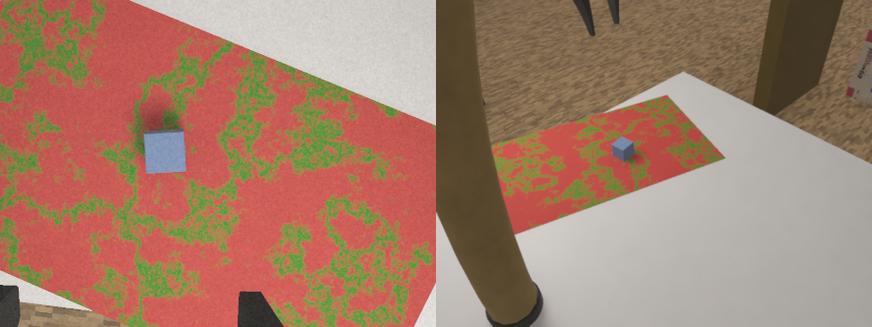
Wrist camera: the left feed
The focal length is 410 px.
How far away is the block at pixel <165, 151> from the hand's fingertips (m)? Round it.
0.28
